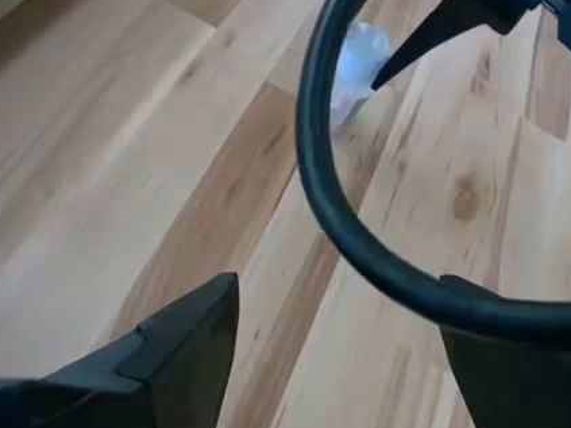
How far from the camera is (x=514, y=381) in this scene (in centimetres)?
7.3

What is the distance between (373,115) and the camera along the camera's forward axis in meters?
0.289

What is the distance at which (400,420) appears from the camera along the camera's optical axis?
21.3cm

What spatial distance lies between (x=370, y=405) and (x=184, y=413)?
167mm

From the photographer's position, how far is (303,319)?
0.727ft

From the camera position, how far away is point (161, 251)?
0.218 m

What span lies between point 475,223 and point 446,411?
0.384 ft

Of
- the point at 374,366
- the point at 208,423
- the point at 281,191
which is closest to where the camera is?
the point at 208,423

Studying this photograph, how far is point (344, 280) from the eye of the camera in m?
0.236

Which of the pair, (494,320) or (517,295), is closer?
(494,320)

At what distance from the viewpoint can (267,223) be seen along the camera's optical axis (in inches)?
9.37

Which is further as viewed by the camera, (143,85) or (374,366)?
(143,85)

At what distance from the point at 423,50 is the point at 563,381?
18.7 centimetres

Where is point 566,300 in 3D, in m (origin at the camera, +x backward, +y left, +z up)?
(-0.268, -0.180, -0.055)

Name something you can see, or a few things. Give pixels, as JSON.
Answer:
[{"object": "black cable", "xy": [330, 230]}]

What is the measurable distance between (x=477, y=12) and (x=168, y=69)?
170 millimetres

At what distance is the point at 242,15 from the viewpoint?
29.5cm

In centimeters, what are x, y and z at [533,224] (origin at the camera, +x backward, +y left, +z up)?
(-28.6, -16.8, -0.7)
